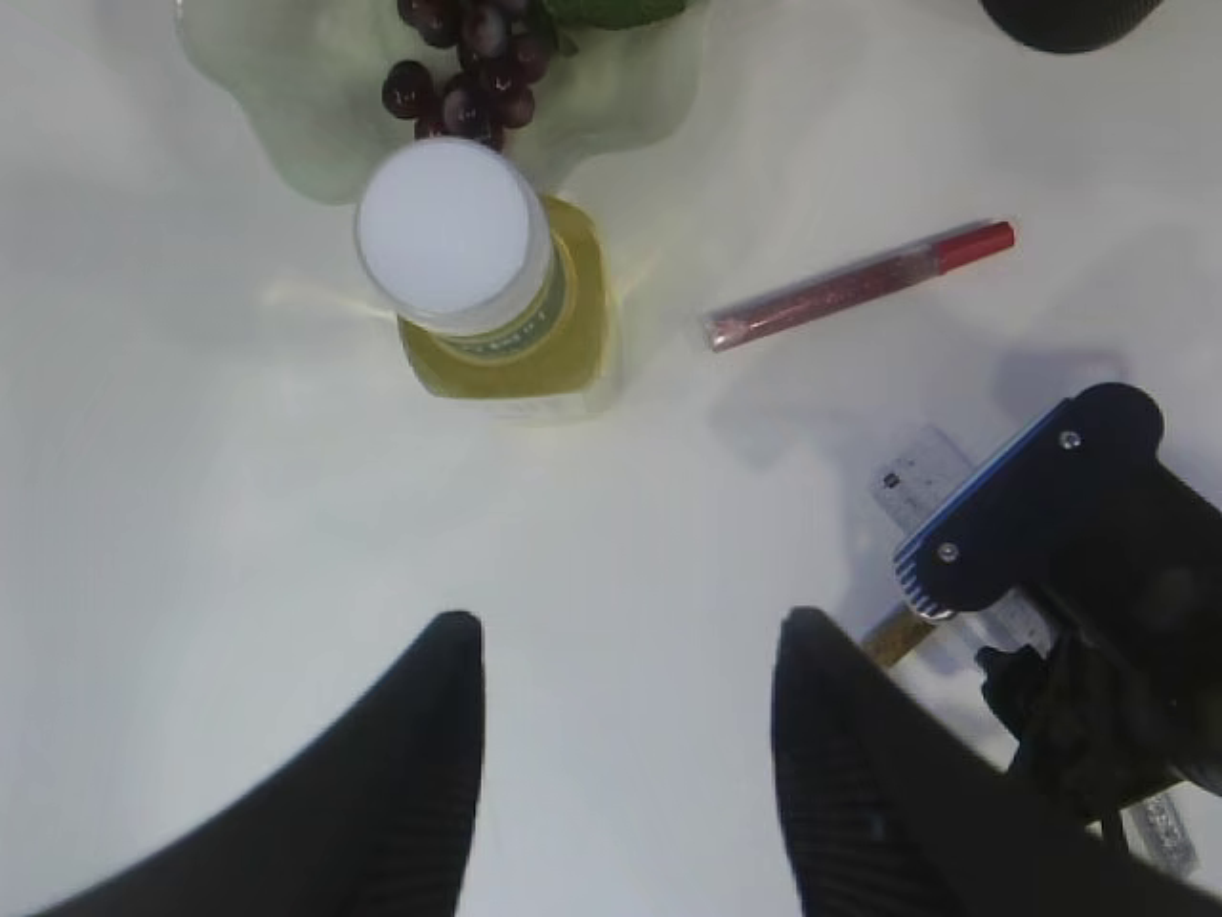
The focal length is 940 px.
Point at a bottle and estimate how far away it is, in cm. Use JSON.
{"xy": [480, 287], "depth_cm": 19.8}
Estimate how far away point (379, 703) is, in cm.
9.3
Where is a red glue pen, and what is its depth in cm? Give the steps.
Position in the image: (860, 287)
Edges: (705, 336), (1013, 228)
Span in the image = sqrt((1013 - 705)**2 + (336 - 228)**2) = 326 px
True span ~ 13.3 cm
Depth = focal length * true span / span in the image = 940 * 13.3 / 326 = 38.3 cm
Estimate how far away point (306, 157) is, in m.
0.364
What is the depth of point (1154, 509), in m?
0.259
